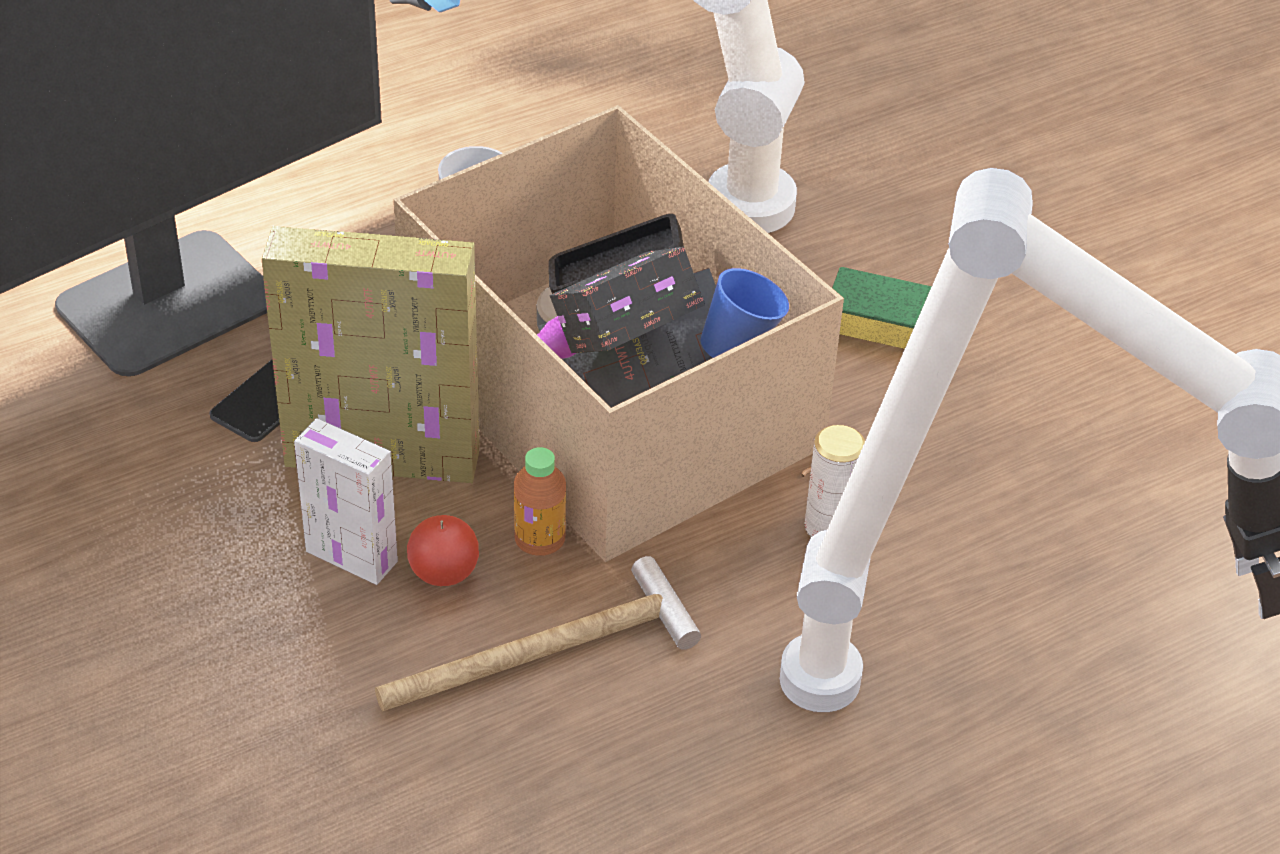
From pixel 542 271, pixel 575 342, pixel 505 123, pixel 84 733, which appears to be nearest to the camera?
pixel 84 733

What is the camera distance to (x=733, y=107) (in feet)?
8.78

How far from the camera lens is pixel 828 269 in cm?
275.2

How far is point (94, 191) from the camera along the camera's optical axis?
2.49 m

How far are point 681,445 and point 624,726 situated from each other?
0.990ft

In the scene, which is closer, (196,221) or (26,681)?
(26,681)

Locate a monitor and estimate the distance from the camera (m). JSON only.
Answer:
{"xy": [162, 147], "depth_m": 2.521}

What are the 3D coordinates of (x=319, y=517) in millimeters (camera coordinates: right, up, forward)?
(-329, -93, 2351)

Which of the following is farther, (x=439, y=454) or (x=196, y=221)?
(x=196, y=221)

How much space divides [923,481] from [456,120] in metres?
0.83

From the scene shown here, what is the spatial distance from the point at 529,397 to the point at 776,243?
1.025 ft

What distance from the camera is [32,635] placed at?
91.11 inches

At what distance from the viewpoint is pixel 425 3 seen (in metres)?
2.79

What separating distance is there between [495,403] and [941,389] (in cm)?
65.3

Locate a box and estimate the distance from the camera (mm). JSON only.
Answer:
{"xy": [377, 344], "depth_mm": 2349}

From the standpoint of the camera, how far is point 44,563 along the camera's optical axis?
2383mm

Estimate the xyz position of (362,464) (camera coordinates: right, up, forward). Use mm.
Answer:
(-275, -37, 2267)

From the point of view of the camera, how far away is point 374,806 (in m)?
2.18

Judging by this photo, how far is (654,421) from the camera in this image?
2308 mm
